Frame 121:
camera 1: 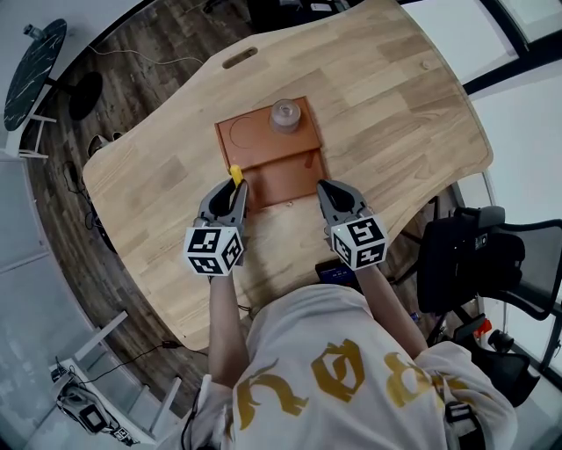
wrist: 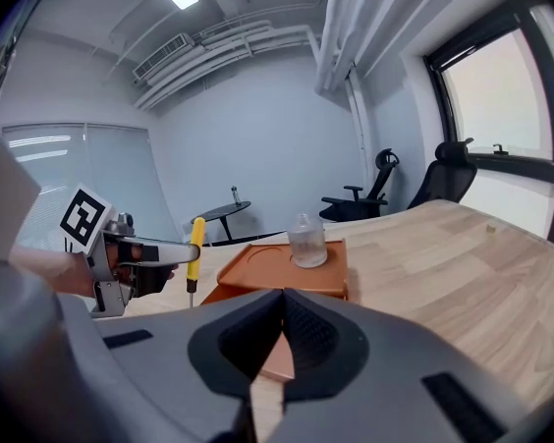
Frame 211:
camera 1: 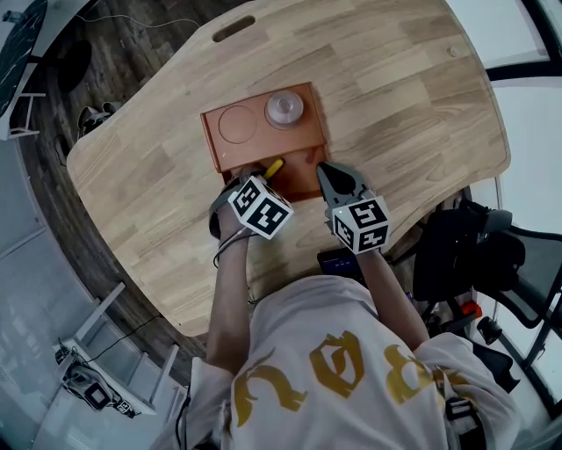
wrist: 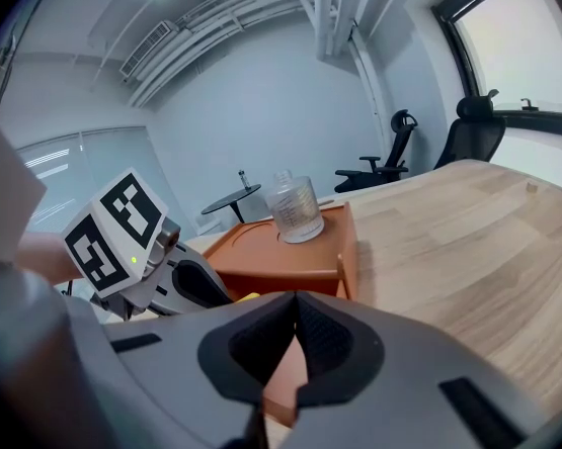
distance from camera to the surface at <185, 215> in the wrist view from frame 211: 2.44 m.
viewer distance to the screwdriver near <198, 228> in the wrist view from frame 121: 0.21 m.
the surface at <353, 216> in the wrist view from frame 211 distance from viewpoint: 0.34 m.
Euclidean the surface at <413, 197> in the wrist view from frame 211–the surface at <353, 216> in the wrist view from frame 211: 0.16 m.
